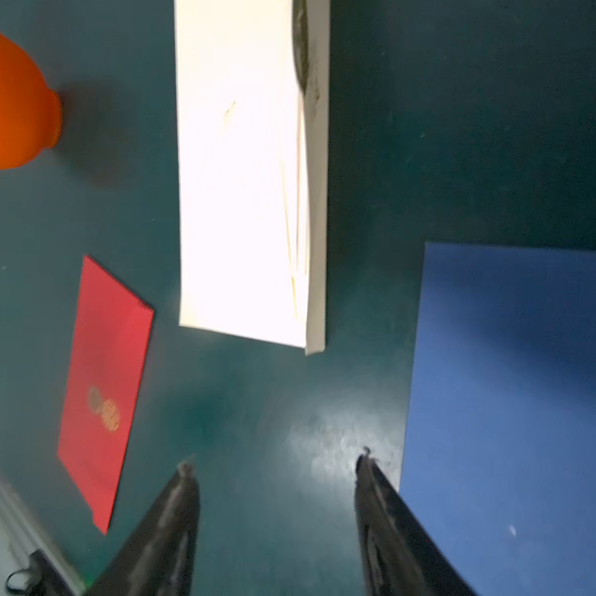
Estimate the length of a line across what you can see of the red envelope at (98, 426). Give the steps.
Physical size ≈ 21.4 cm
Opposite edges: (88, 505), (119, 282)
Apparent size = √((119 − 88)² + (505 − 282)²) = 225 px
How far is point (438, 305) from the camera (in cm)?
13.7
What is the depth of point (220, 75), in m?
0.198
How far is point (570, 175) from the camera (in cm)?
11.2
